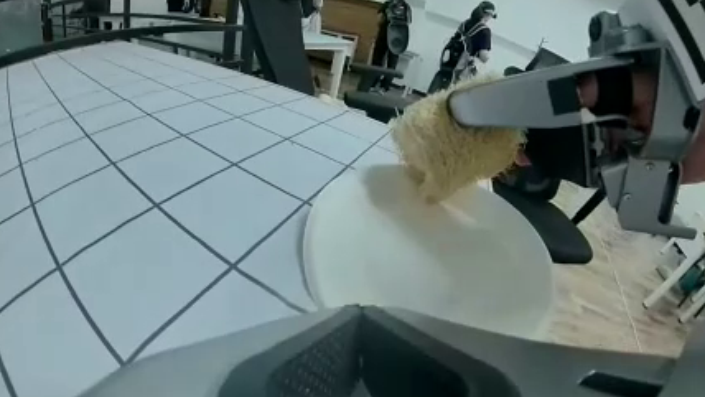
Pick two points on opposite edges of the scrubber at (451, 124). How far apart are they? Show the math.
Actual size ≈ 7.0 cm
Edge pixels: (437, 92), (477, 183)
Size in pixels = √((477 - 437)² + (183 - 92)²) = 99 px
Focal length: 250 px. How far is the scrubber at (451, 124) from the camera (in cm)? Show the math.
Depth = focal length · actual size / size in pixels = 250 · 7.0 / 99 = 17.7 cm
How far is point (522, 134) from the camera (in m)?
0.147
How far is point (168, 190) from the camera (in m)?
0.145
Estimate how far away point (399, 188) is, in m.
0.192
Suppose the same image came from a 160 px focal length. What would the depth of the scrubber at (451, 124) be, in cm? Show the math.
Depth = focal length · actual size / size in pixels = 160 · 7.0 / 99 = 11.3 cm
